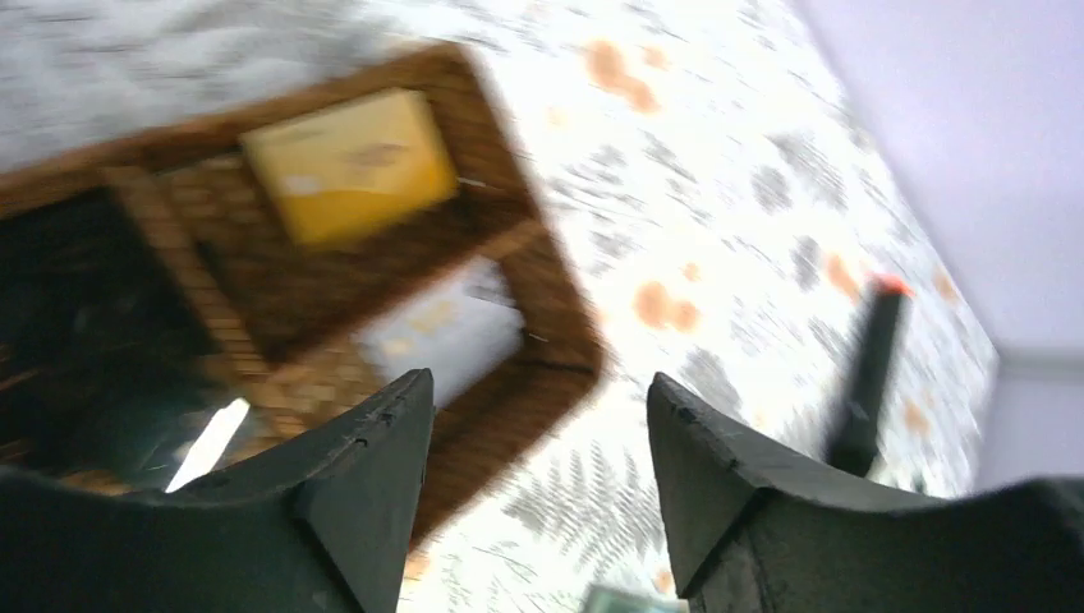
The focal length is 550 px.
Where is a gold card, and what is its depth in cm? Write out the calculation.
Position in the image: (352, 165)
Edges: (269, 195), (442, 143)
Size in pixels = √((442 - 269)² + (195 - 143)²) = 181 px
Actual size ≈ 9.3 cm
Depth = focal length · actual size / size in pixels = 550 · 9.3 / 181 = 28.3 cm
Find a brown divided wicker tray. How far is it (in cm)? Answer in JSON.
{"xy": [280, 299], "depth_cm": 27.4}
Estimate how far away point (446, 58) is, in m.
0.248
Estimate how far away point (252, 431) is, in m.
0.264
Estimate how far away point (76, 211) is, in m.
0.223
